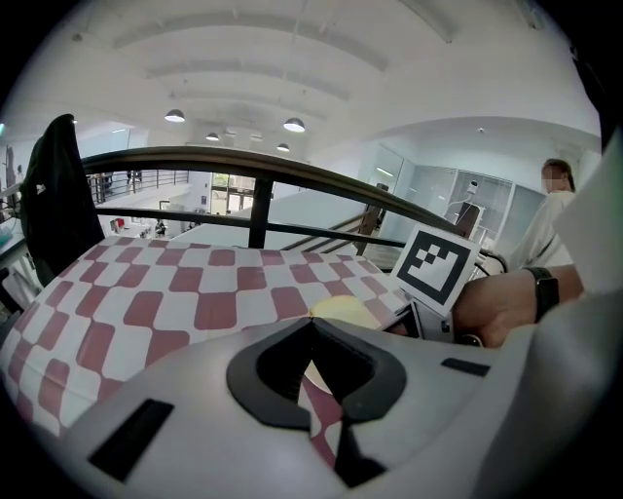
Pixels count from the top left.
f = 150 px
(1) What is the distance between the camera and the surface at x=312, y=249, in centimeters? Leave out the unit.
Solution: 206.3
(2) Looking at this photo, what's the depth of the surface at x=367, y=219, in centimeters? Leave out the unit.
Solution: 225.1
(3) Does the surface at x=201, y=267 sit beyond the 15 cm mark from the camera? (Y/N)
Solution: Y
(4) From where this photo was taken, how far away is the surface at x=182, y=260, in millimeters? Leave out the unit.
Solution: 300
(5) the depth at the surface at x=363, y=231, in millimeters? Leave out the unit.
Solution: 2332
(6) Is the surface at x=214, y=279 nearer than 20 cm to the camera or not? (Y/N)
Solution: N
